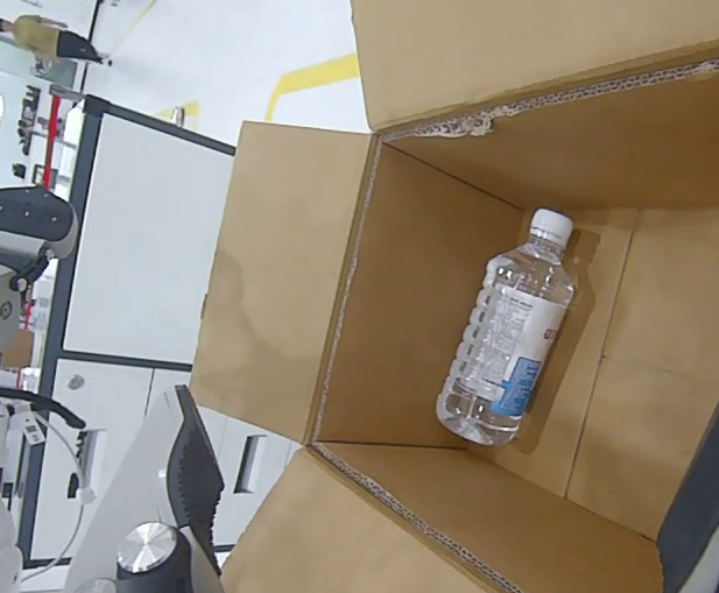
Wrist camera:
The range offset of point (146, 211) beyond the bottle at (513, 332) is 494 mm.
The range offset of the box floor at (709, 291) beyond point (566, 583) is 81 mm.
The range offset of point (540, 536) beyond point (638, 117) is 55 mm.
